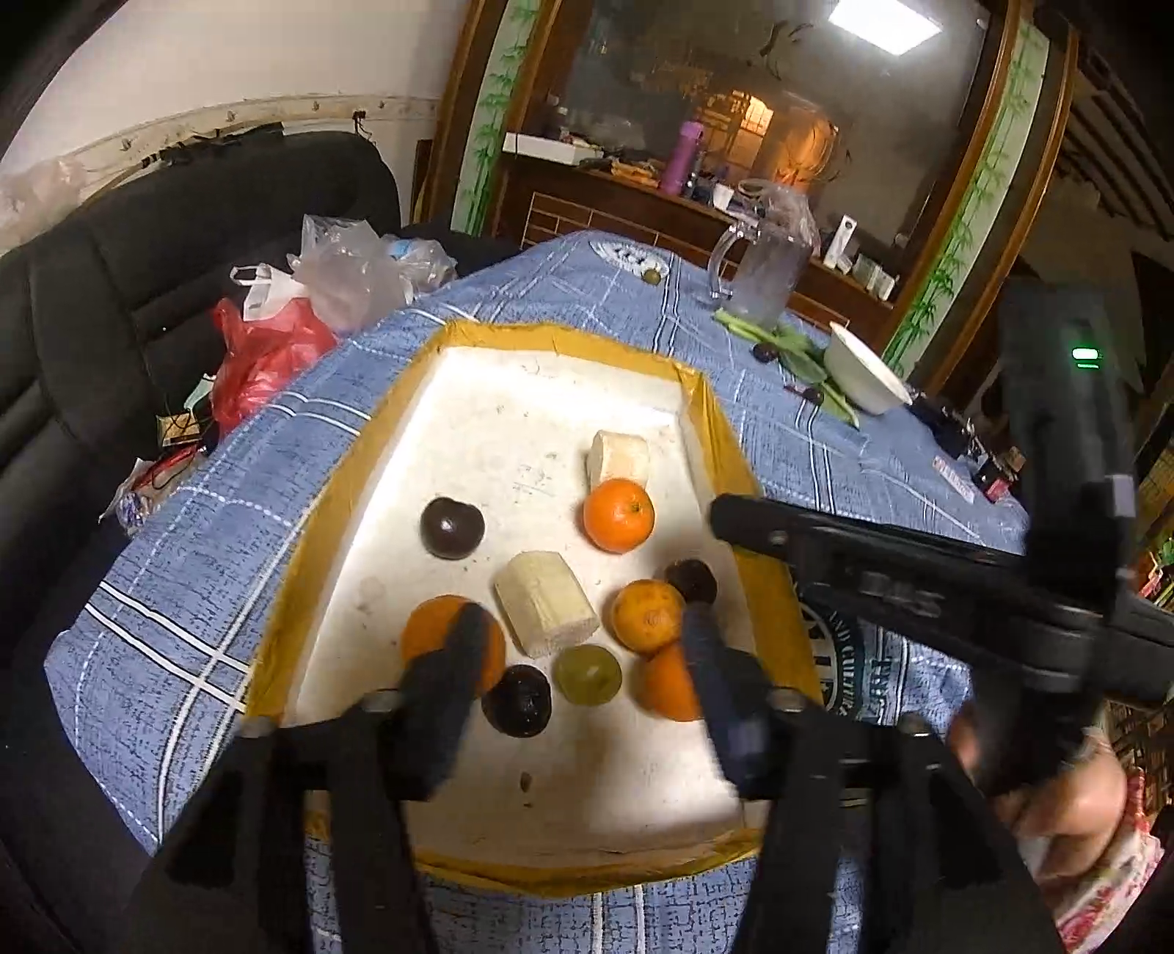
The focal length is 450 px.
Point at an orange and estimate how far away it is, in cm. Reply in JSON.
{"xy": [617, 511], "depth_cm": 21.2}
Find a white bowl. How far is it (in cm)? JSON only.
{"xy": [866, 379], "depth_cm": 45.1}
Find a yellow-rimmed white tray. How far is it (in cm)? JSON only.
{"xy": [617, 796], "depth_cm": 14.1}
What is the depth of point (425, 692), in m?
0.078
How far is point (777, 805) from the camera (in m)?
0.051
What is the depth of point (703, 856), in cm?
10.0
